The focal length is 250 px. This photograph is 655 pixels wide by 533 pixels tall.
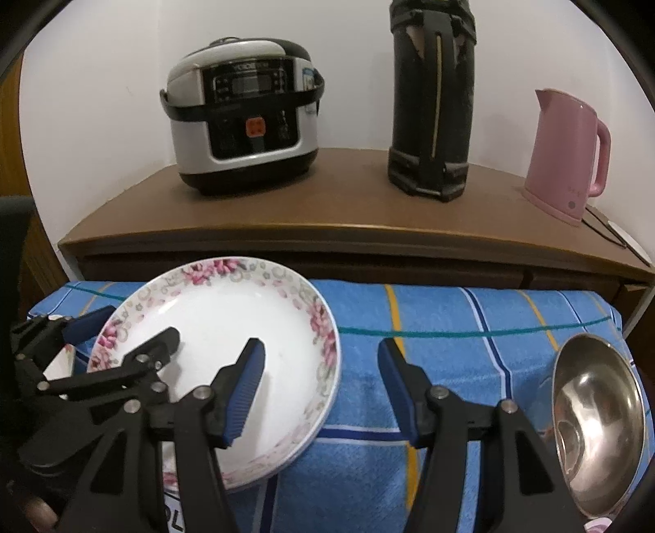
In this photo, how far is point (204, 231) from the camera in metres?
0.228

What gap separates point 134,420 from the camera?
0.181 ft

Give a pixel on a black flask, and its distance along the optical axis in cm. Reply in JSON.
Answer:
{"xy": [434, 103], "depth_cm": 19.3}

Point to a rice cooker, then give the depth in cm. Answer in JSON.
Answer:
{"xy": [246, 119], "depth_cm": 22.5}

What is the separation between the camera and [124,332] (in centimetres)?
15.0

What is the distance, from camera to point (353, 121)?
1.591 ft

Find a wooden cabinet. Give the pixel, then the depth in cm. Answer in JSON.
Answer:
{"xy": [348, 205], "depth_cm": 25.1}

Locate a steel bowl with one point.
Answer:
(594,431)

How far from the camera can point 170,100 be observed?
0.679 feet

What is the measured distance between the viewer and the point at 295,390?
140 mm

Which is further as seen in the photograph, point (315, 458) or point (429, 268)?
point (429, 268)

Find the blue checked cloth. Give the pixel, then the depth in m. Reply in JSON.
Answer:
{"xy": [450, 312], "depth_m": 0.193}

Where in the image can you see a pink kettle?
[569, 156]

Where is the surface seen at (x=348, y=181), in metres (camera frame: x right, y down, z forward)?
(0.039, -0.135, 0.320)

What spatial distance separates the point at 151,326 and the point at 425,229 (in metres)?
0.255

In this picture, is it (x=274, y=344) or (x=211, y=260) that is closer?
(x=274, y=344)

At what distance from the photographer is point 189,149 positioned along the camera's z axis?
0.796 feet

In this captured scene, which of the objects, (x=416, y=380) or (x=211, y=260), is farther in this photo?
(x=211, y=260)

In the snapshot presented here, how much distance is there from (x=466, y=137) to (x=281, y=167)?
23.7cm

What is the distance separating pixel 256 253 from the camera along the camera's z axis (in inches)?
9.77

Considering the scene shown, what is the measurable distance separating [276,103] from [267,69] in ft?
0.151

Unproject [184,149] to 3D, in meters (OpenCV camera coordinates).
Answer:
(-0.167, -0.163, 0.246)

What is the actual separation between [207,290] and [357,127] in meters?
0.499
